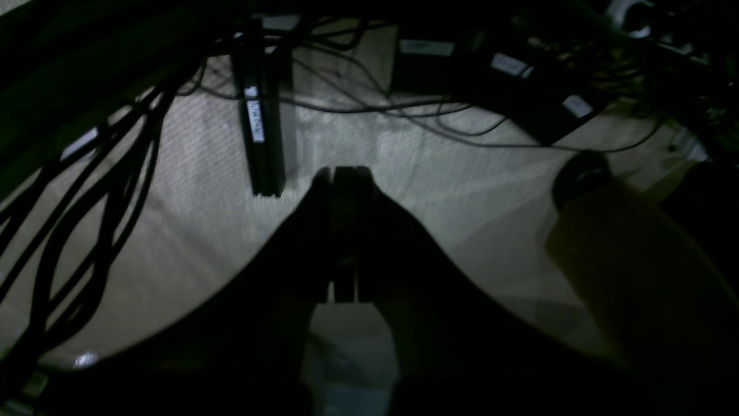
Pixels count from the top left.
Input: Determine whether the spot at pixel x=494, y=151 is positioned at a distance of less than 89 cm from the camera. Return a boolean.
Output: True
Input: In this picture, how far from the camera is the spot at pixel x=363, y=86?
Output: ~56.8 cm
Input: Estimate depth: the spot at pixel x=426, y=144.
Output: ~63.1 cm
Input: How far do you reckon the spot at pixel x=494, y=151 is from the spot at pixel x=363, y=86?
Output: ~29.1 cm
